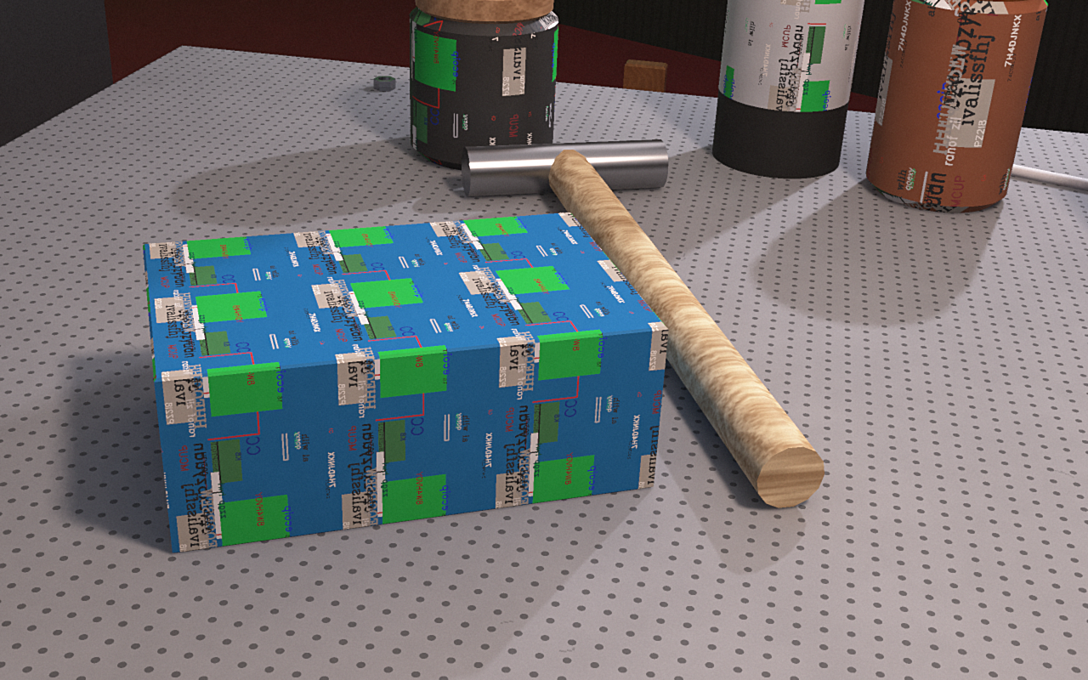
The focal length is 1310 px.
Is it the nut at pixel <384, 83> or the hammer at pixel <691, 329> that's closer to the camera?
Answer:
hammer
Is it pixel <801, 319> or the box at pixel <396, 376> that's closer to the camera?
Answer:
box at pixel <396, 376>
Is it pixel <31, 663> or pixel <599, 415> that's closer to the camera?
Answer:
pixel <31, 663>
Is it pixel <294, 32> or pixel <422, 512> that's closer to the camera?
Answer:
pixel <422, 512>
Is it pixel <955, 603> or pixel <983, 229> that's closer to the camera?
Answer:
pixel <955, 603>
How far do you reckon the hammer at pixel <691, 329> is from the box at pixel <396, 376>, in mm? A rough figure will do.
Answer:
153
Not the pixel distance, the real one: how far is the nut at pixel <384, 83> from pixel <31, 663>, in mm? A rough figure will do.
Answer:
567
